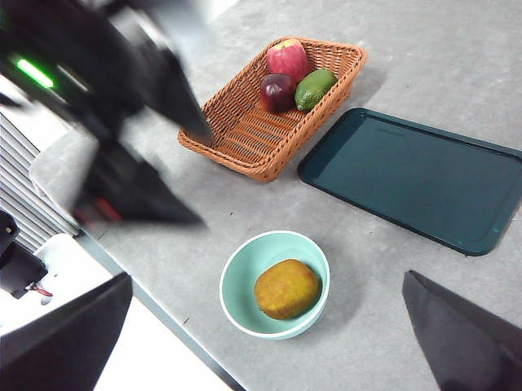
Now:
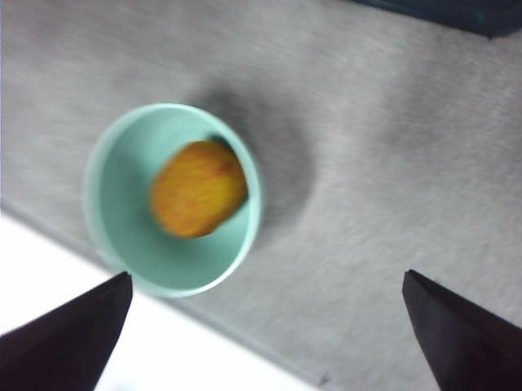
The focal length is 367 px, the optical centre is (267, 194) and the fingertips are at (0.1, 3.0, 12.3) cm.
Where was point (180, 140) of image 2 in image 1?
[282, 258]
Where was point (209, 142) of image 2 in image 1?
[300, 262]
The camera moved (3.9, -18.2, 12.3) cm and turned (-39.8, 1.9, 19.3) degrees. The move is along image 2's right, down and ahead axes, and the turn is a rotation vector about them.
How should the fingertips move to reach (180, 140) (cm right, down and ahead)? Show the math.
Match in image 1: (282, 258)
Lens distortion: small
Corrected for the turn = (282, 258) rotated by (39.8, -1.9, -19.3) degrees = (245, -19)
Disparity in y = -19 - 140 = -159 px
Pixels from centre = -19 - 194 = -213 px
Depth = (focal length · move down - pixels from centre · move ahead) / disparity = (367 · (-18.2) - (-213) · 12.3) / (-159) = (-6679.4 - (-2619.9)) / (-159) = -4059.5 / (-159) = 25.5 cm
Right of the camera = (x - centre x) · depth / focal length = (180 - 267) · 25.5 / 367 = -6.0 cm
Down from the camera = (y - centre y) · depth / focal length = (140 - 194) · 25.5 / 367 = -3.8 cm
From the fingertips = (right, down, depth) - fingertips = (-6.0, -3.8, 25.5) - (0.1, 3.0, 12.3) = (-6.1, -6.8, 13.2) cm
Is that point where the fingertips would close? no
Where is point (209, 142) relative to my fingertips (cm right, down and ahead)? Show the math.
Match in image 1: (300, 262)
Lens distortion: small
Corrected for the turn = (300, 262) rotated by (39.8, -1.9, -19.3) degrees = (266, -22)
Disparity in y = -22 - 142 = -164 px
Pixels from centre = -22 - 194 = -216 px
Depth = (focal length · move down - pixels from centre · move ahead) / disparity = (367 · (-18.2) - (-216) · 12.3) / (-164) = (-6679.4 - (-2656.8)) / (-164) = -4022.6 / (-164) = 24.5 cm
Right of the camera = (x - centre x) · depth / focal length = (209 - 267) · 24.5 / 367 = -3.9 cm
Down from the camera = (y - centre y) · depth / focal length = (142 - 194) · 24.5 / 367 = -3.5 cm
From the fingertips = (right, down, depth) - fingertips = (-3.9, -3.5, 24.5) - (0.1, 3.0, 12.3) = (-4.0, -6.5, 12.2) cm
Is that point where the fingertips would close? no
